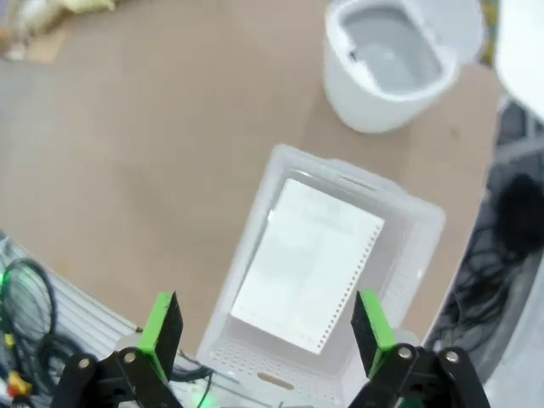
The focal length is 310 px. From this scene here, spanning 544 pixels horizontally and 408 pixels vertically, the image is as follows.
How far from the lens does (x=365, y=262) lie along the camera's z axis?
15.87 inches

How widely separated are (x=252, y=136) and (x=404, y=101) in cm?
21.9

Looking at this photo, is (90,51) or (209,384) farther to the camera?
(209,384)

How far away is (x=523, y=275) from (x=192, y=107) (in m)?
1.678

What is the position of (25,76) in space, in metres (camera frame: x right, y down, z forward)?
(-0.544, -0.300, 0.469)

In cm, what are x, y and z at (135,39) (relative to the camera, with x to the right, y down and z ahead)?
(-23.8, -29.9, 43.7)

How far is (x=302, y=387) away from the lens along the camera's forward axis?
1.220 ft

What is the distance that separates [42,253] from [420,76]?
0.691 meters

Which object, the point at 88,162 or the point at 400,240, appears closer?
the point at 400,240

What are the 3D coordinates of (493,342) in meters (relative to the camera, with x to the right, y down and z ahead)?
(1.153, 0.684, 1.218)

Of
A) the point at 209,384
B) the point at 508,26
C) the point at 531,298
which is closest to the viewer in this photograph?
the point at 508,26

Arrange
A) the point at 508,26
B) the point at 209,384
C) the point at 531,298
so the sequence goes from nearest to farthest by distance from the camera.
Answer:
the point at 508,26 → the point at 209,384 → the point at 531,298

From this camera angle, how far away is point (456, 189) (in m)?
0.389

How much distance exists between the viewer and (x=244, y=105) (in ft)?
1.376

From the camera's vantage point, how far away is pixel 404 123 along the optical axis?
372mm

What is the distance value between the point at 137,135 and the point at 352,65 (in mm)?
333

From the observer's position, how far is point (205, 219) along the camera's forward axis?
42.8cm

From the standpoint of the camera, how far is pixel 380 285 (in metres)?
0.402

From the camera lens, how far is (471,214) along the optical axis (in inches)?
15.26

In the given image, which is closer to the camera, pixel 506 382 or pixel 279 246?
pixel 279 246

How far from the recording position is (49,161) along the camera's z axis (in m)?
0.459

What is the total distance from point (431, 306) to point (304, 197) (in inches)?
9.71

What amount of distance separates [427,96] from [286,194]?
21.9 cm
